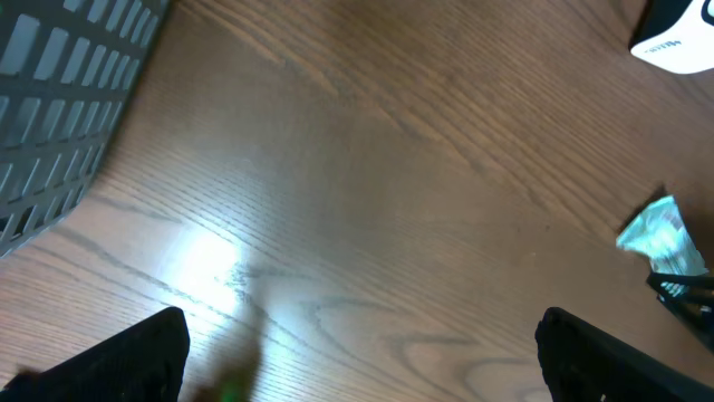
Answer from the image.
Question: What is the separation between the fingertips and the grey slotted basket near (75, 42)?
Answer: ~21.3 centimetres

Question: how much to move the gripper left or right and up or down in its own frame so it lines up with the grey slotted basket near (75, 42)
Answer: 15.1 centimetres left and 6.4 centimetres up

